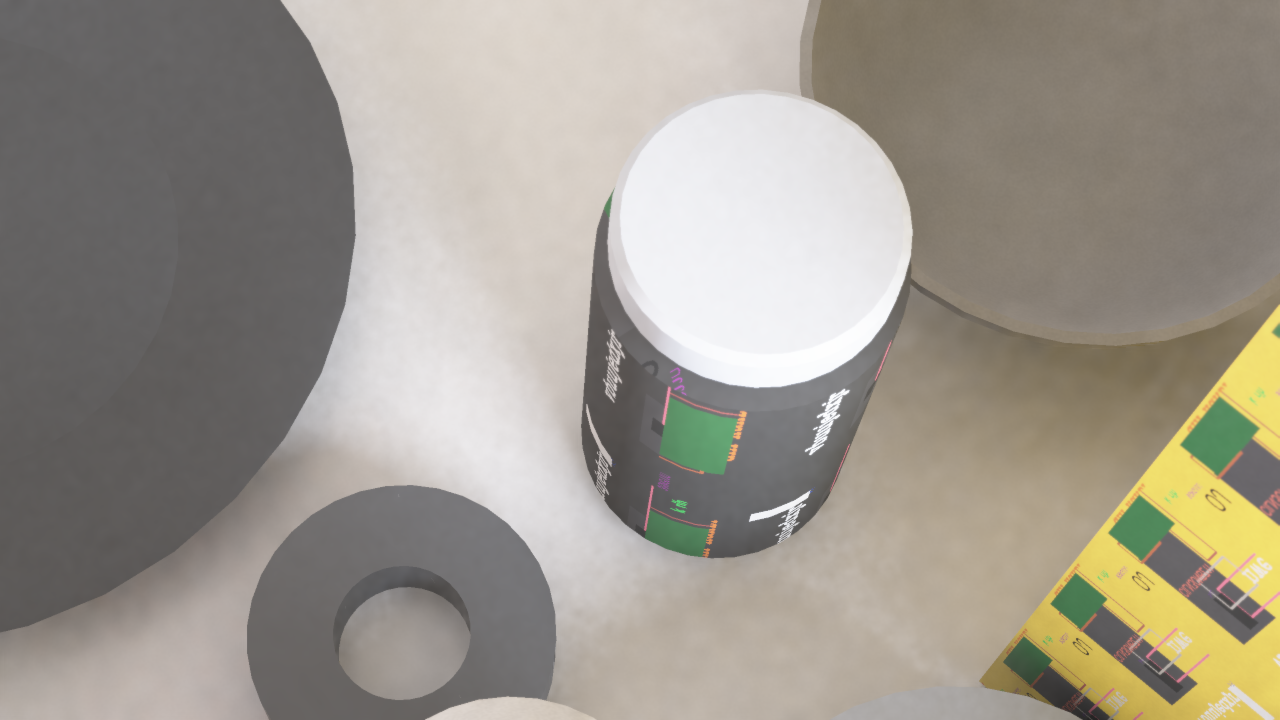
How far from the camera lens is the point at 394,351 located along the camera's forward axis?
1.961 feet

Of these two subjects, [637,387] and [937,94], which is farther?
[937,94]

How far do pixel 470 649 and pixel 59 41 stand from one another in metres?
0.198

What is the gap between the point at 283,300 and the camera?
585 mm

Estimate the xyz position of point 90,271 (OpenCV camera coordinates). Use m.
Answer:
(-0.138, -0.022, 0.597)

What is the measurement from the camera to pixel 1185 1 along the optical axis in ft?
2.043

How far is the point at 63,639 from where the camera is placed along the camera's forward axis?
0.568 meters

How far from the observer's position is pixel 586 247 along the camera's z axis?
61.0cm

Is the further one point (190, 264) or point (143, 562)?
point (190, 264)

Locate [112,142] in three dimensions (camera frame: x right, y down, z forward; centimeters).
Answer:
(-13.5, -5.6, 61.0)

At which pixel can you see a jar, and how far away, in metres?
(739, 318), 0.461 metres

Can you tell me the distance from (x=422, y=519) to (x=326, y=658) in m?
0.040

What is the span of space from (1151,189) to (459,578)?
20.9 centimetres

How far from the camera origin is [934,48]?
62.7cm

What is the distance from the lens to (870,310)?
46.3 cm

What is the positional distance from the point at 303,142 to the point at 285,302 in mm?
43

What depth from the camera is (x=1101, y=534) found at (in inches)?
17.93

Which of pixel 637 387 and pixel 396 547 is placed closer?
pixel 637 387
